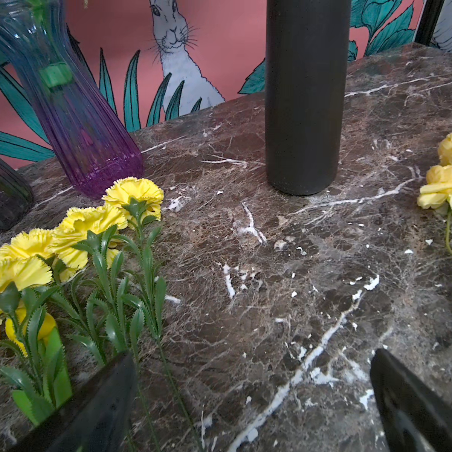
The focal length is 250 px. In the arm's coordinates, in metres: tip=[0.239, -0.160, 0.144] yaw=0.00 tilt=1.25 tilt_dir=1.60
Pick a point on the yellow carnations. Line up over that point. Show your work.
Yellow carnations: at (83, 223)
Going straight down, the gripper lands at: (265, 424)
Gap right in the picture ≈ -0.180 m
Gap up in the picture ≈ 0.153 m
Picture right, in the arm's axes = (cos(yaw), sin(yaw)) = (cos(0.00), sin(0.00)) = (1.000, 0.000)
Picture up, in the arm's axes = (-sin(yaw), cos(yaw)) = (0.000, 1.000)
Move = gap right × picture right + gap up × picture up = -0.180 × (1.000, 0.000) + 0.153 × (0.000, 1.000) = (-0.180, 0.153) m
Goal = tip + move = (0.239, -0.160) + (-0.180, 0.153) = (0.059, -0.007) m
Length of the move = √((-0.180)² + 0.153²) = 0.236 m
Lined up to begin with (within 0.02 m)? 0.236 ≥ 0.02, so no
